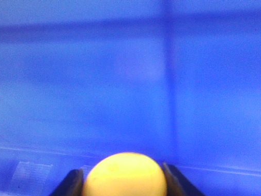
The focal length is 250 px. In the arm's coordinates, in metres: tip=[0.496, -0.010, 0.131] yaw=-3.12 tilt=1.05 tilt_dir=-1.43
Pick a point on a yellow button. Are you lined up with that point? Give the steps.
Yellow button: at (123, 192)
Where the gripper would land if it went straight down: (122, 187)
Gap right in the picture ≈ 0.005 m
Gap up in the picture ≈ -0.011 m
Picture right, in the arm's axes = (cos(yaw), sin(yaw)) = (cos(-3.12), sin(-3.12)) = (-1.000, -0.022)
Picture up, in the arm's axes = (-sin(yaw), cos(yaw)) = (0.022, -1.000)
Move = gap right × picture right + gap up × picture up = 0.005 × (-1.000, -0.022) + (-0.011) × (0.022, -1.000) = (-0.005, 0.011) m
Goal = tip + move = (0.496, -0.010) + (-0.005, 0.011) = (0.491, 0.001) m
Distance to move = √((-0.005)² + 0.011²) = 0.012 m
Lined up (within 0.02 m)? 0.012 < 0.02, so yes
